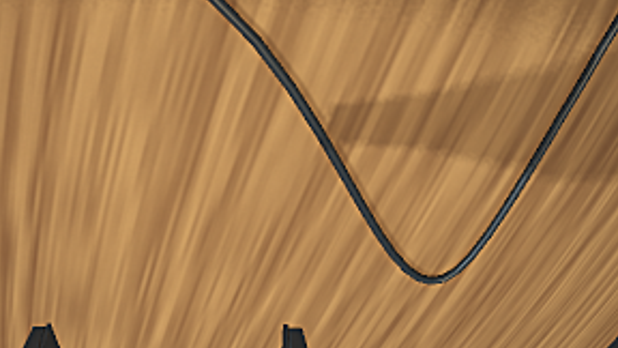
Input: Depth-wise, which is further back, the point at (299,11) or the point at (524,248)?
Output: The point at (524,248)
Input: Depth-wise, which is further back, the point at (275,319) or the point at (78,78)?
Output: The point at (275,319)
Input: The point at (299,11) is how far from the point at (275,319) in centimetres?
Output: 11.9 centimeters
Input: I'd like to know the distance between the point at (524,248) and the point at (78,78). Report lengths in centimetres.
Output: 16.9 centimeters
